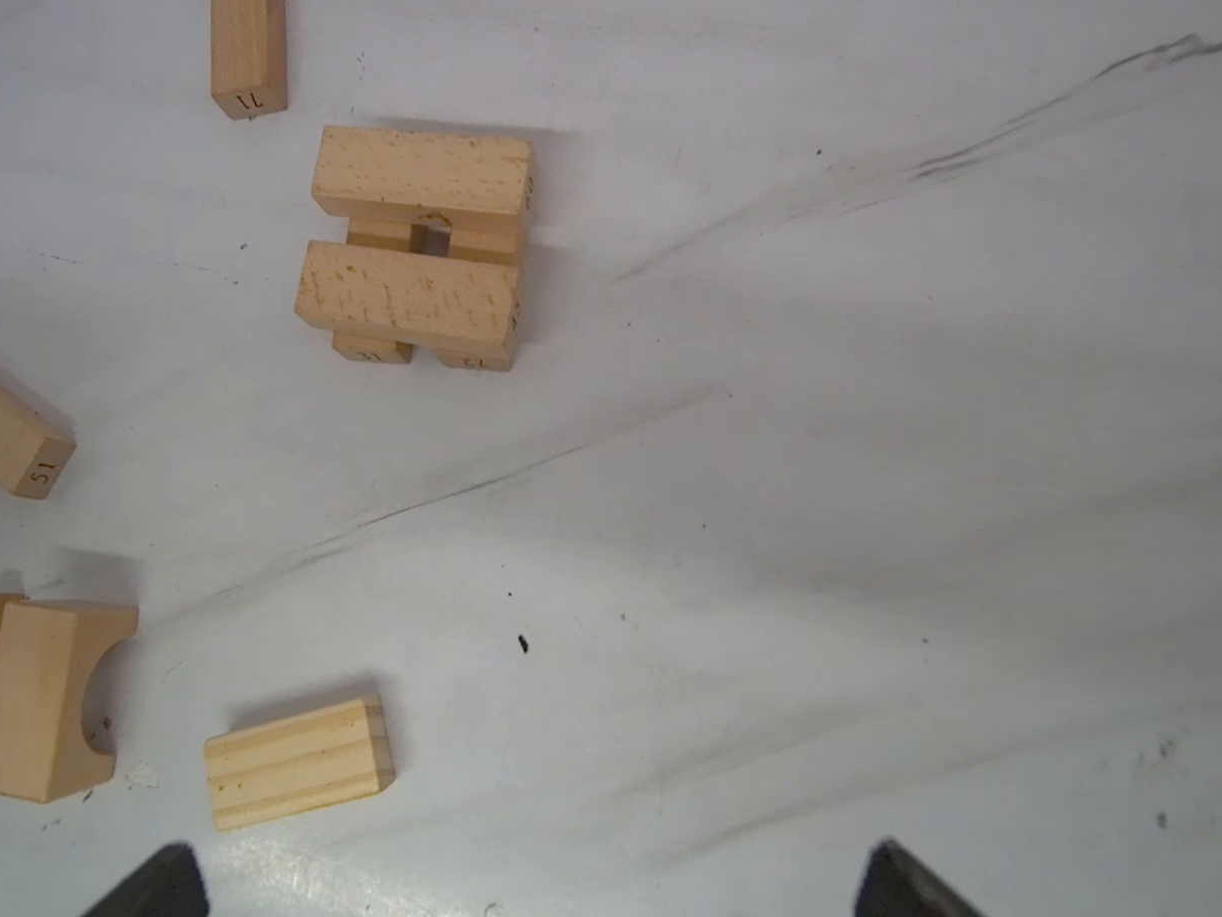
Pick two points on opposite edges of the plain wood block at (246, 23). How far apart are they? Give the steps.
Actual size ~ 2.9 cm
Edge pixels: (211, 23), (284, 23)
Apparent size = 284 - 211 = 73 px
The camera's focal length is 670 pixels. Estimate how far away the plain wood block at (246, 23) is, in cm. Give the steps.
Depth = focal length * actual size / apparent size = 670 * 2.9 / 73 = 26.6 cm
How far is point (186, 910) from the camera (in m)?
0.092
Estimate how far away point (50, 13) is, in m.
0.298
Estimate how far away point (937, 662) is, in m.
0.209
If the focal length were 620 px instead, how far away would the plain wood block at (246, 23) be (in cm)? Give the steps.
Depth = focal length * actual size / apparent size = 620 * 2.9 / 73 = 24.6 cm
